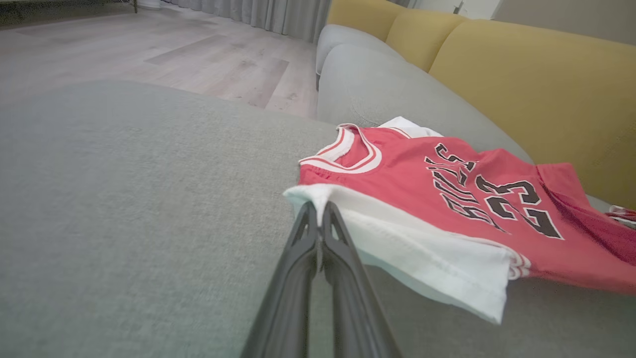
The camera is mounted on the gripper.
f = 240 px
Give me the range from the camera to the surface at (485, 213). Around 245mm
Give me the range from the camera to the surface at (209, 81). Around 1314mm
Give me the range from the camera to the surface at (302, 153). Around 260mm
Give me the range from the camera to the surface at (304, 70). Around 1998mm
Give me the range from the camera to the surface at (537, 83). Around 733mm
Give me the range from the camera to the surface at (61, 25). Around 1419mm
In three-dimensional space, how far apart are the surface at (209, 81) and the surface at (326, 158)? Around 1338mm
